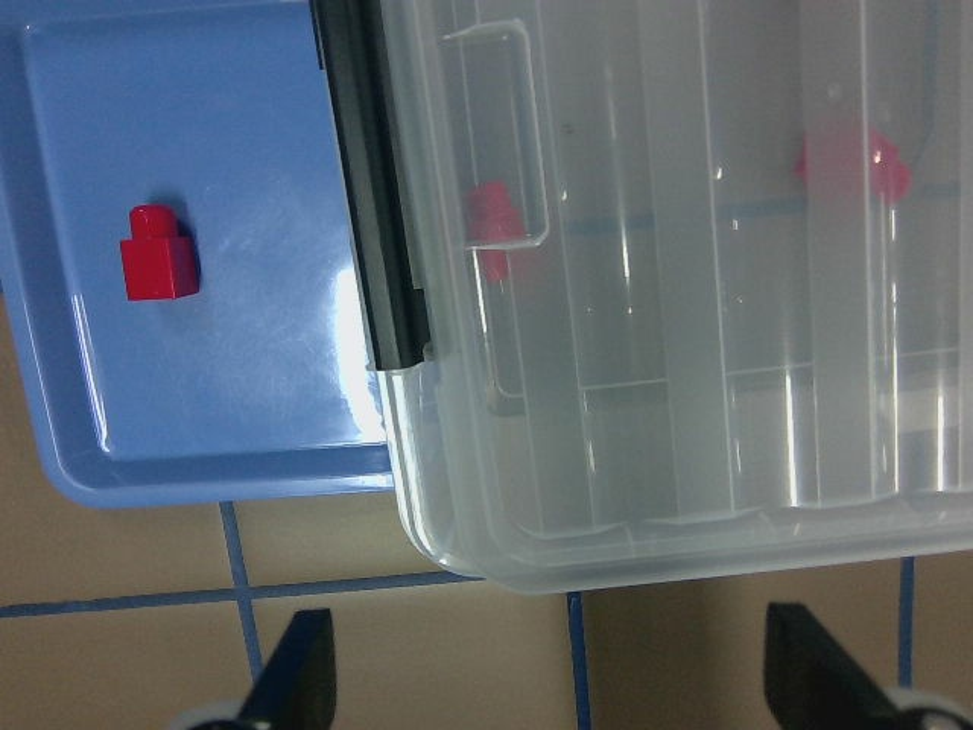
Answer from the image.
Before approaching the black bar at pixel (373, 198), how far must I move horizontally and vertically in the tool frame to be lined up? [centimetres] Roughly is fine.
left 6 cm and up 11 cm
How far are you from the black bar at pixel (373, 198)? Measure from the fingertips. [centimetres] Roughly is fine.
18 cm
